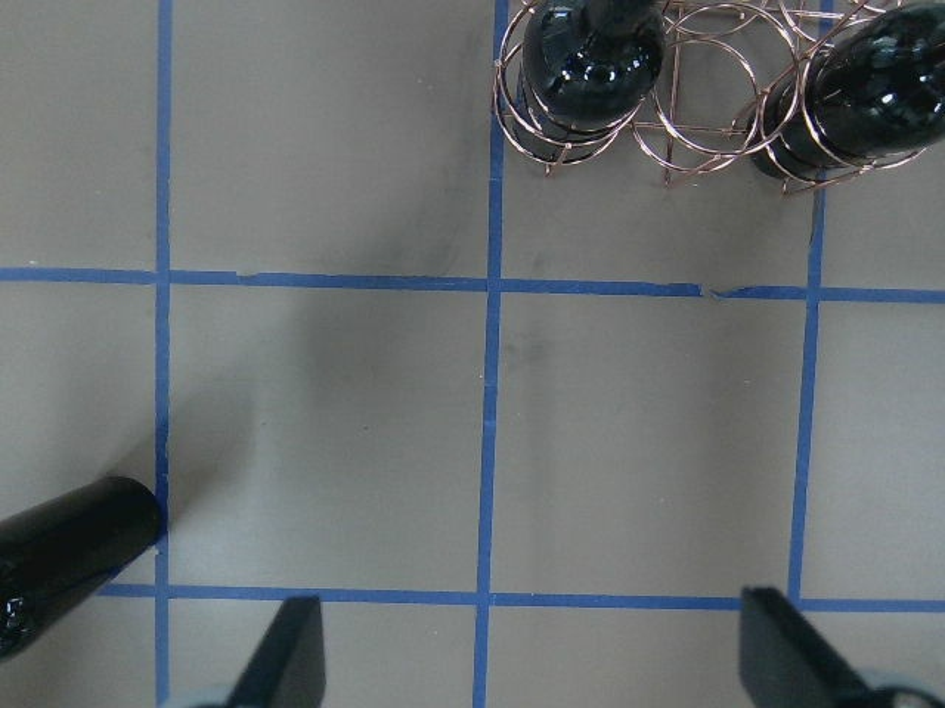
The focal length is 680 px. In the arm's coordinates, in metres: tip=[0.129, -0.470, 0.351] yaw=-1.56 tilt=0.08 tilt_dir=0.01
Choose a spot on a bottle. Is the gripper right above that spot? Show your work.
Bottle: pixel (874, 96)
Spot straight below the gripper: (494, 424)
Gap right in the image ≈ 0.191 m
Gap up in the image ≈ 0.182 m
Image right, in the arm's axes = (cos(yaw), sin(yaw)) = (cos(-1.56), sin(-1.56)) = (0.011, -1.000)
Image up, in the arm's axes = (-sin(yaw), cos(yaw)) = (1.000, 0.011)
Move = gap right × image right + gap up × image up = 0.191 × (0.011, -1.000) + 0.182 × (1.000, 0.011) = (0.184, -0.189) m
New position = tip + move = (0.129, -0.470) + (0.184, -0.189) = (0.313, -0.659) m
Length of the move = √(0.184² + (-0.189)²) = 0.264 m
Lined up (within 0.02 m)? 0.264 ≥ 0.02, so no
